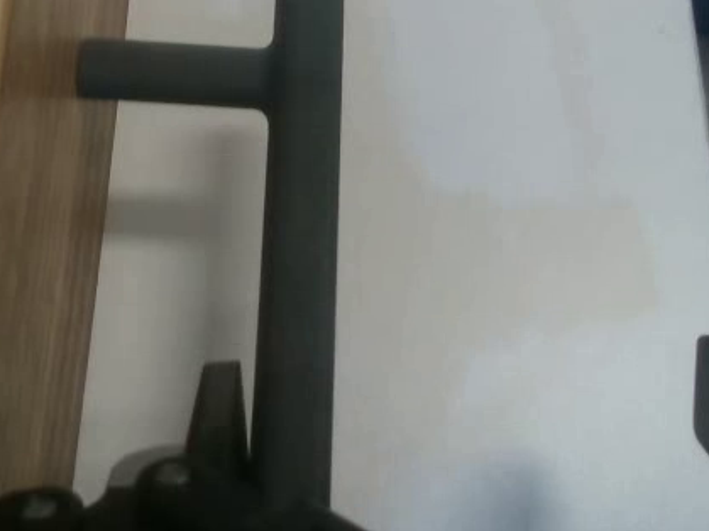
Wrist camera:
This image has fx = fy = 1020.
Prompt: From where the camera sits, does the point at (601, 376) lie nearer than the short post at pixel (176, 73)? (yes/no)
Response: No

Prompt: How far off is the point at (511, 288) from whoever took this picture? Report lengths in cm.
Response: 28.0 centimeters

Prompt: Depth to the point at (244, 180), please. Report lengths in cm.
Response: 28.0 centimeters

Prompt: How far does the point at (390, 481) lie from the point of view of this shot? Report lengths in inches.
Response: 10.3 inches

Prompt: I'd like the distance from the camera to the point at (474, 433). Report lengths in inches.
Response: 10.5 inches

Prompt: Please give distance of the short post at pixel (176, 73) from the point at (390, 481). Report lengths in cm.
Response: 12.4 centimeters

